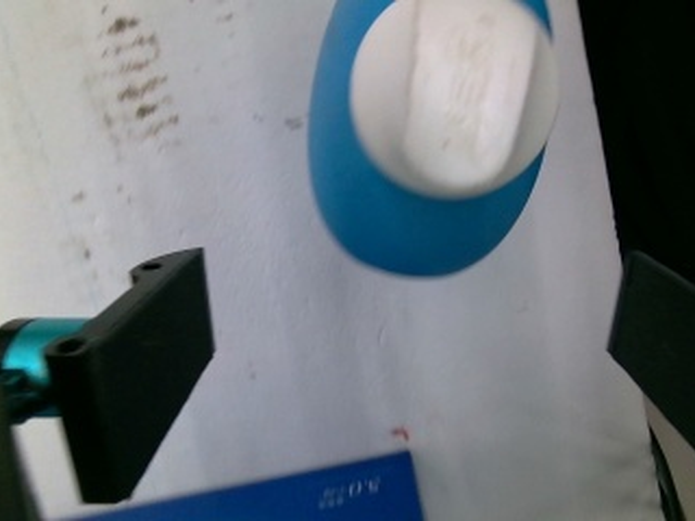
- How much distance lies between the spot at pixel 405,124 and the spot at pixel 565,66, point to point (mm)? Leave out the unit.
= 233
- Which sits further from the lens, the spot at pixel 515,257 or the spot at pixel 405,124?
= spot at pixel 515,257
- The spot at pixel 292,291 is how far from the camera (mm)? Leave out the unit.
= 269
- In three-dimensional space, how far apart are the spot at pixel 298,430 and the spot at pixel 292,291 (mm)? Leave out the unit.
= 83
